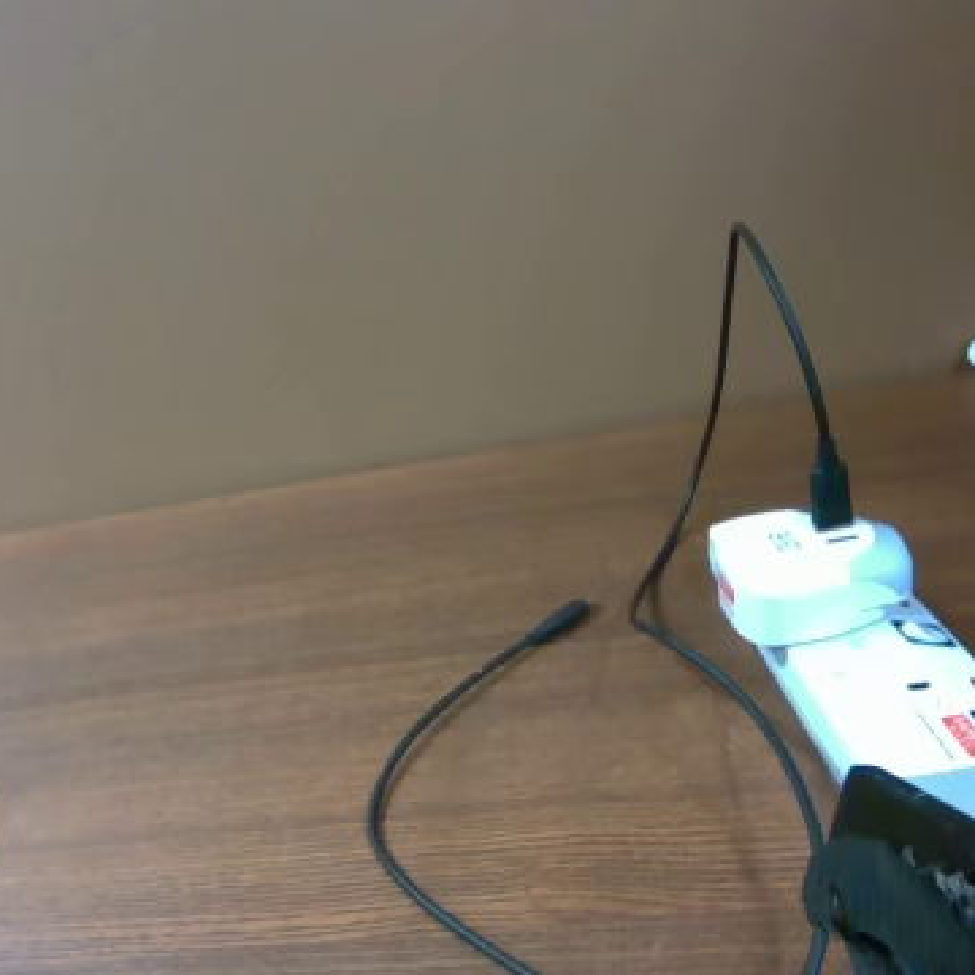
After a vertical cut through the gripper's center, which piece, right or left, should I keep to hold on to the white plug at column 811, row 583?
Right.
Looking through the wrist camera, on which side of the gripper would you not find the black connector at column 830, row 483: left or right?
Left.
